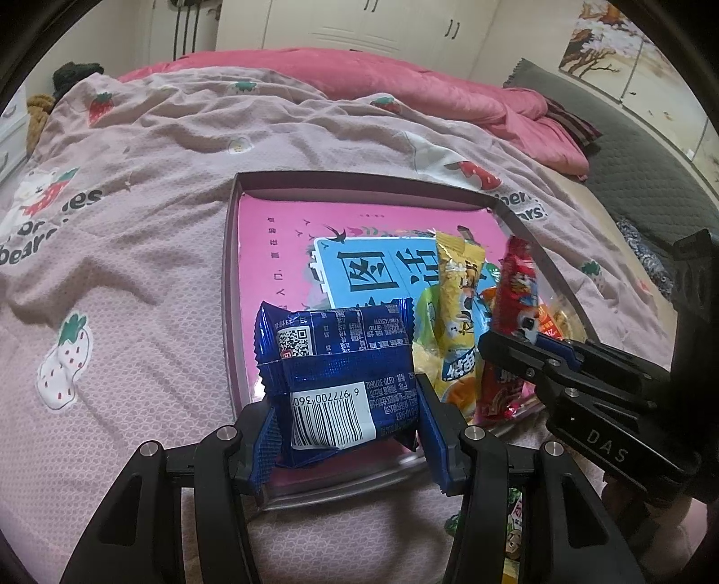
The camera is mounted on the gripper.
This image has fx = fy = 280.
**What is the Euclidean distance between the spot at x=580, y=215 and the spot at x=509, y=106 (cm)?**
99.3 cm

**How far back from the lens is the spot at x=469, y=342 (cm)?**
13.3 cm

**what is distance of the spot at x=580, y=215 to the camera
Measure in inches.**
16.2 in

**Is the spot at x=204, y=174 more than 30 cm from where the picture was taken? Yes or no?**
No

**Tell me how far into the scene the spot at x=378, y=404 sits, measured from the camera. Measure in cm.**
9.4 cm

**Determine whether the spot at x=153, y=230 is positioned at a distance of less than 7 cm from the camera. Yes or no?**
No

